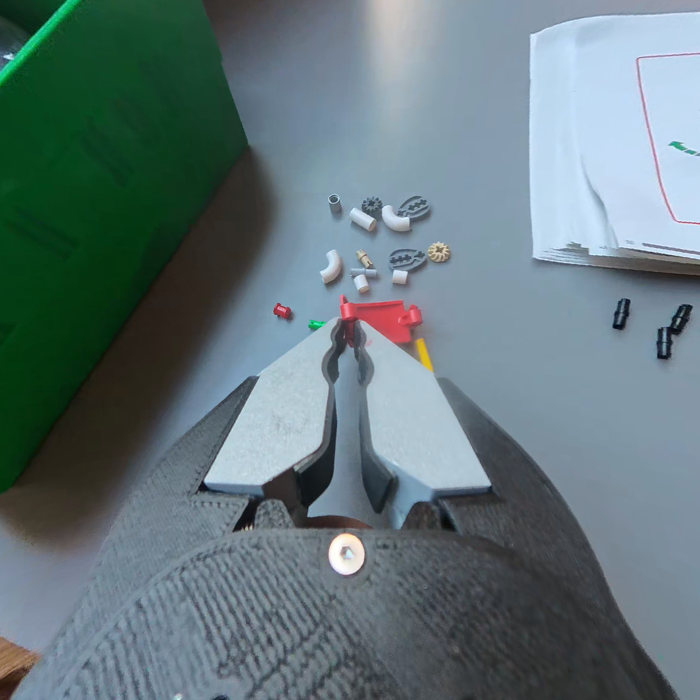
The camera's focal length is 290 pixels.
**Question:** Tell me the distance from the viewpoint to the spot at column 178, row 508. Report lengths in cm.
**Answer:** I'd estimate 6.0 centimetres.

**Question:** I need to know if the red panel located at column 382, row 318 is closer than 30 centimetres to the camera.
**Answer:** Yes

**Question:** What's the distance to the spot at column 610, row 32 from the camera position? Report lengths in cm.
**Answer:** Estimated at 20.1 centimetres.

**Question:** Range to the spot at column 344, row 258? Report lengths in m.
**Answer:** Estimated at 0.184 metres.

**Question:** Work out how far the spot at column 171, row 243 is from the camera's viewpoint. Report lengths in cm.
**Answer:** 18.9 centimetres, roughly.

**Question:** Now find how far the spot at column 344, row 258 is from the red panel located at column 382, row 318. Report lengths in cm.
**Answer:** Best guess: 5.2 centimetres.

